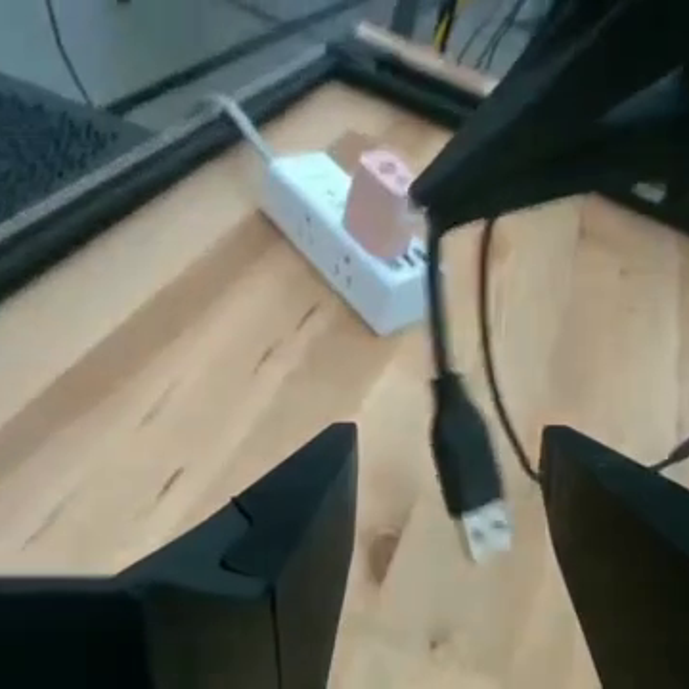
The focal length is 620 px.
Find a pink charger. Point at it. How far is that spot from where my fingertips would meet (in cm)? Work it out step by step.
Where the fingertips would meet: at (454, 460), depth ~ 11.0 cm
Pink charger: at (360, 226), depth ~ 35.8 cm
Forward = object depth - fingertip depth = 35.8 - 11.0 = 24.8 cm
Right of the fingertips ~ -3.1 cm
Down from the fingertips ~ -9.1 cm
Straight-line distance = sqrt(forward**2 + right**2 + down**2) = sqrt(24.8**2 + (-3.1)**2 + (-9.1)**2) = 26.6 cm
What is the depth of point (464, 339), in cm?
38.8
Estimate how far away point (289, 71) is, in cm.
55.1
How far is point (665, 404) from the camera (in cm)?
39.6
